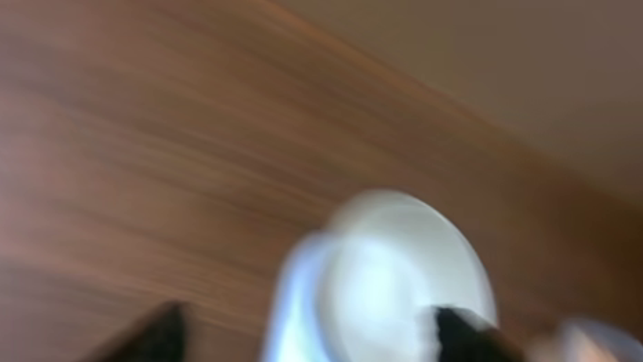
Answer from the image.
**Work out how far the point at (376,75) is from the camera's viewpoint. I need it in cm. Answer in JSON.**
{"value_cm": 59.9}

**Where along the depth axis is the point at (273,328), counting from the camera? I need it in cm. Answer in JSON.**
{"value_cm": 40.5}

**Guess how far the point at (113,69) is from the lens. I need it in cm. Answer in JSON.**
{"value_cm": 42.3}

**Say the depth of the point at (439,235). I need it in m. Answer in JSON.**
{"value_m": 0.418}

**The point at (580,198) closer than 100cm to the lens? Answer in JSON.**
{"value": true}

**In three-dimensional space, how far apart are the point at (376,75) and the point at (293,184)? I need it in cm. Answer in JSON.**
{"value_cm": 21.9}

